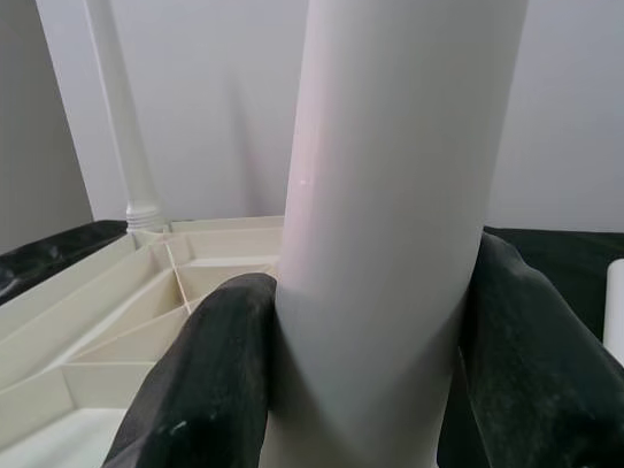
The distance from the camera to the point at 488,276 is 74 mm.
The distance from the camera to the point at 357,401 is 74 mm.
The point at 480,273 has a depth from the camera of 76 mm.
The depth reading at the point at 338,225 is 71 mm.
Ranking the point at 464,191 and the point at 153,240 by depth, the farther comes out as the point at 153,240.
